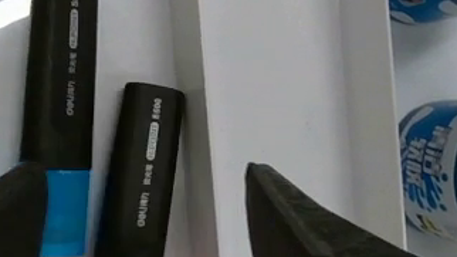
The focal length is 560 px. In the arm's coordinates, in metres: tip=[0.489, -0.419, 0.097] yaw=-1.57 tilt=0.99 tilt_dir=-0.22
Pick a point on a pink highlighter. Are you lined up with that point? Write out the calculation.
Pink highlighter: at (134, 219)
Where the gripper would land if it went straight down: (95, 166)
Error right in the picture ≈ 0.011 m
Error up in the picture ≈ -0.019 m
Picture right, in the arm's axes = (cos(yaw), sin(yaw)) = (cos(-1.57), sin(-1.57)) = (0.001, -1.000)
Picture up, in the arm's axes = (-sin(yaw), cos(yaw)) = (1.000, 0.001)
Move = error right · picture right + error up · picture up = 0.011 · (0.001, -1.000) + (-0.019) · (1.000, 0.001) = (-0.019, -0.011) m
Goal = tip + move = (0.489, -0.419) + (-0.019, -0.011) = (0.470, -0.430) m
Distance to move = √((-0.019)² + (-0.011)²) = 0.022 m
Lined up (within 0.02 m)? 0.022 ≥ 0.02, so no
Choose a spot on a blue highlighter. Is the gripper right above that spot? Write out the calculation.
Blue highlighter: at (58, 127)
Where the gripper would land if it went straight down: (95, 166)
Error right in the picture ≈ -0.017 m
Error up in the picture ≈ 0.015 m
Picture right, in the arm's axes = (cos(yaw), sin(yaw)) = (cos(-1.57), sin(-1.57)) = (0.001, -1.000)
Picture up, in the arm's axes = (-sin(yaw), cos(yaw)) = (1.000, 0.001)
Move = error right · picture right + error up · picture up = -0.017 · (0.001, -1.000) + 0.015 · (1.000, 0.001) = (0.015, 0.017) m
Goal = tip + move = (0.489, -0.419) + (0.015, 0.017) = (0.504, -0.402) m
Distance to move = √(0.015² + 0.017²) = 0.023 m
Lined up (within 0.02 m)? 0.023 ≥ 0.02, so no
